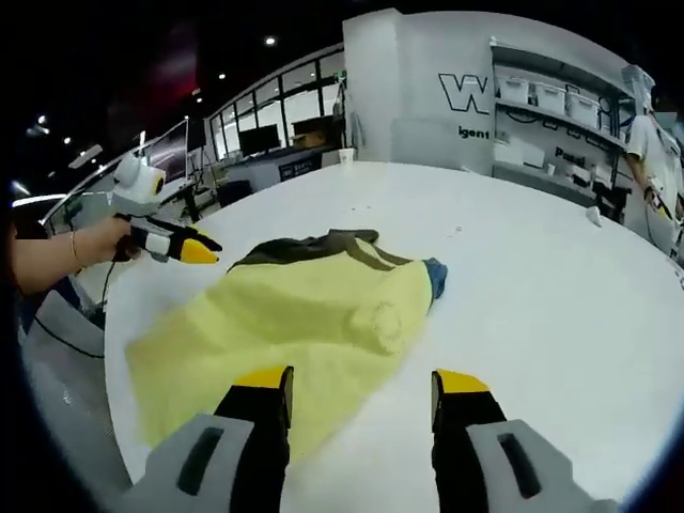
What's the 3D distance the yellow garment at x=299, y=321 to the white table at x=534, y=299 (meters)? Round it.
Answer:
0.30 m
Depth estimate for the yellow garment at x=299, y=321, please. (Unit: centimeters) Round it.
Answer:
21 cm
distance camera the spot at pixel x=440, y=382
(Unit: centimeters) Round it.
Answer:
8 cm
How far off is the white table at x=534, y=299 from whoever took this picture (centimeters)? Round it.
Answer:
23 cm
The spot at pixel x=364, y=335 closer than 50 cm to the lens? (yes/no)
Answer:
yes
